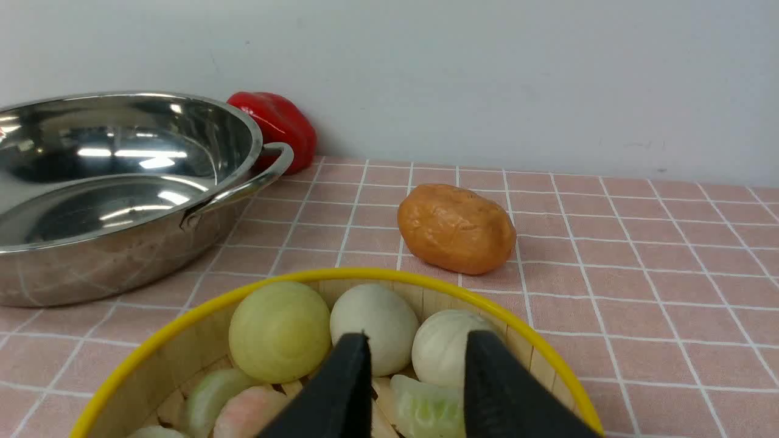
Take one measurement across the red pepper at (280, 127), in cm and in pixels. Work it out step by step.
Physical size: about 8.6 cm
Edges: (252, 92), (310, 164)
Size in the image = sqrt((310 - 252)^2 + (164 - 92)^2) = 92 px
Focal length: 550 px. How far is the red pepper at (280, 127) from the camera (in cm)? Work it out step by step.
Distance from the camera = focal length * physical size / size in the image = 550 * 8.6 / 92 = 51.4 cm
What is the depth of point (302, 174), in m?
0.557
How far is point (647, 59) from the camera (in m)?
0.498
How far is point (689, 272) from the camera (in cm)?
42.1
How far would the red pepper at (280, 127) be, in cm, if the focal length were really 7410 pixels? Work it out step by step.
Distance from the camera = focal length * physical size / size in the image = 7410 * 8.6 / 92 = 692.7 cm
